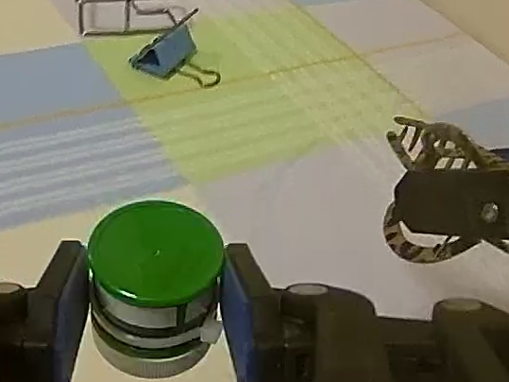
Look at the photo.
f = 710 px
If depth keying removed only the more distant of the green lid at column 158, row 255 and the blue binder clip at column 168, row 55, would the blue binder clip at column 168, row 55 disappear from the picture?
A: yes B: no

A

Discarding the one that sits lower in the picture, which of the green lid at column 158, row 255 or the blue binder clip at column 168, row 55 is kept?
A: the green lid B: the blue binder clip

B

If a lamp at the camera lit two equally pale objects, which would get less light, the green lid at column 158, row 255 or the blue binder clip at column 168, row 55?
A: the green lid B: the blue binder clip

B

